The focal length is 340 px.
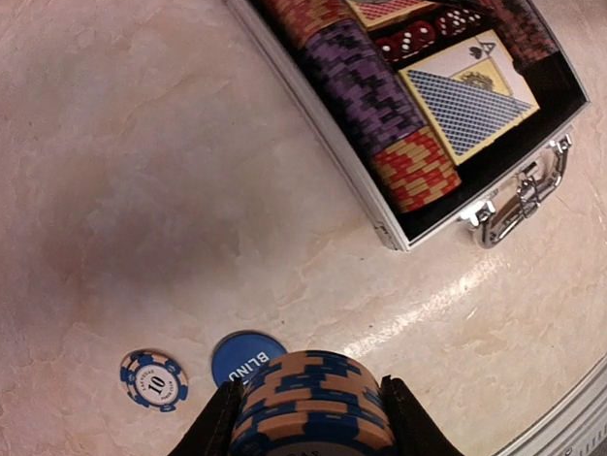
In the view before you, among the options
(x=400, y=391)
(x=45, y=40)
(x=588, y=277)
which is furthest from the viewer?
(x=588, y=277)

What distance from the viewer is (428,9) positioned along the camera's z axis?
0.185 meters

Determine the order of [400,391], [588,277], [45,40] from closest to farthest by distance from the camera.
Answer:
[400,391] → [45,40] → [588,277]

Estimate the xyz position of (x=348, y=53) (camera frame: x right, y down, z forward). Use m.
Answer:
(0.022, -0.086, 0.154)

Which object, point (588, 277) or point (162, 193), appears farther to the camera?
point (588, 277)

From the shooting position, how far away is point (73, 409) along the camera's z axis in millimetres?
182

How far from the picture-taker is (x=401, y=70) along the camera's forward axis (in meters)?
0.177

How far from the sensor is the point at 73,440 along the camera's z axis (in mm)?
182

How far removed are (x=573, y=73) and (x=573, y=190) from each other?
0.096 meters

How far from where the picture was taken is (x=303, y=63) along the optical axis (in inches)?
6.60

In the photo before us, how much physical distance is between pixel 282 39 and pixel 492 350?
24.7cm

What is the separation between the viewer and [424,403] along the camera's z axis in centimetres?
20.8

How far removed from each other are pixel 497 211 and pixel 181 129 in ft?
0.696

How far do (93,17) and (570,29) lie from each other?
41.7 centimetres

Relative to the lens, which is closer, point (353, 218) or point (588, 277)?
point (353, 218)

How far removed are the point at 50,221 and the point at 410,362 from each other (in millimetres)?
252

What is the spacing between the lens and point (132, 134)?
0.611ft

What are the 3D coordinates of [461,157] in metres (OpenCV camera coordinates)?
(0.091, -0.041, 0.181)

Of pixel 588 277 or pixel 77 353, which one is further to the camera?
pixel 588 277

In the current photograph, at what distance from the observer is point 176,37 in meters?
0.188

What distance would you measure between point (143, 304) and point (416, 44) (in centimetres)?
23.0

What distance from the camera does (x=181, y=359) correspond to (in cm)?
19.1

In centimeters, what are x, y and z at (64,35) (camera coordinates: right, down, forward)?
(-17.3, -13.9, 17.8)
